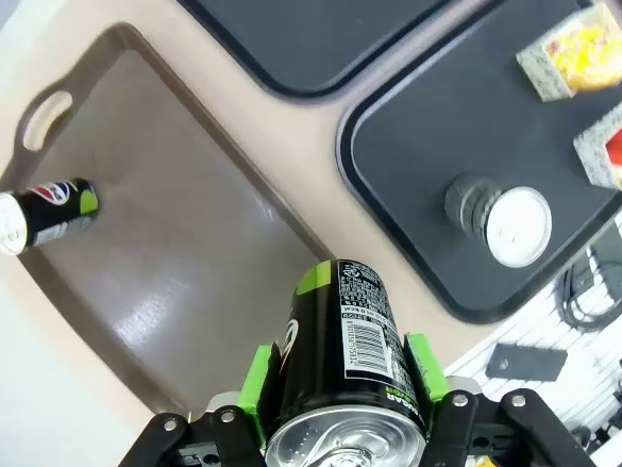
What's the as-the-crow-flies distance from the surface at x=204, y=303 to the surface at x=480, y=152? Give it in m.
About 0.312 m apart.
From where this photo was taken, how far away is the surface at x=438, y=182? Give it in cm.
34.5 cm or so.
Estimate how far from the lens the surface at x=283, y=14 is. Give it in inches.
Depth: 12.4 in.
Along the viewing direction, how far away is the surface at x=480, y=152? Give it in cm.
Roughly 33.6 cm.
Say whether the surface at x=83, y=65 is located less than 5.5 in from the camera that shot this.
No.
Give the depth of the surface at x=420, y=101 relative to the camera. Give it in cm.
Estimated at 32.8 cm.
